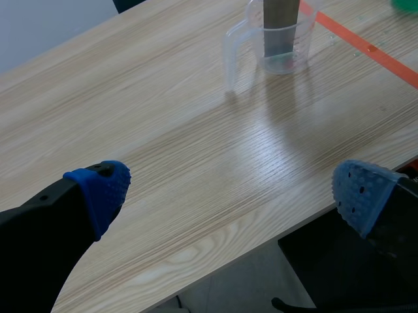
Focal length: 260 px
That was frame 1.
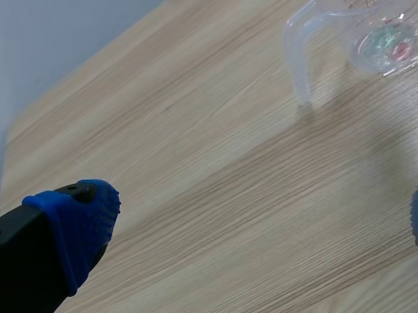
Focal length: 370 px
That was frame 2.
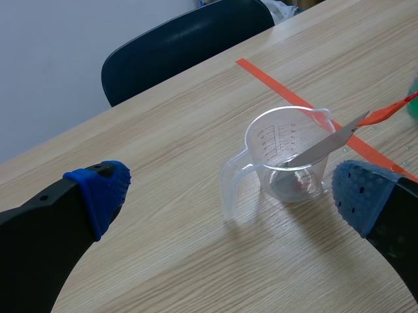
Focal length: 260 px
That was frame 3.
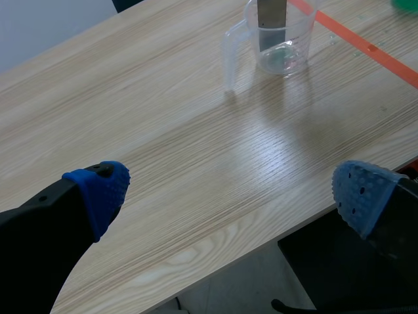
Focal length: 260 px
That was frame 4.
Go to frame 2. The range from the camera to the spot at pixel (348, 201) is 29.1cm.
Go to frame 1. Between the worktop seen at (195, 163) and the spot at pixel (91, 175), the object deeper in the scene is the worktop seen at (195, 163).
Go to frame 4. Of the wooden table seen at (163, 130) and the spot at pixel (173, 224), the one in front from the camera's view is the spot at pixel (173, 224).
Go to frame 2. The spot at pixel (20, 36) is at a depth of 73.0cm.
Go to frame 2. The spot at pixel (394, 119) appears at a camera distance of 30.7cm.
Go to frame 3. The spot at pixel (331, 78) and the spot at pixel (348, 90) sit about 4.2cm from each other.
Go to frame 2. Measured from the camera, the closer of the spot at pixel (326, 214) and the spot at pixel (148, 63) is the spot at pixel (326, 214).
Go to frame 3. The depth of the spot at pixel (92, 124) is 53.5cm.
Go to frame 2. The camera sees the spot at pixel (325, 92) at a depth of 36.2cm.
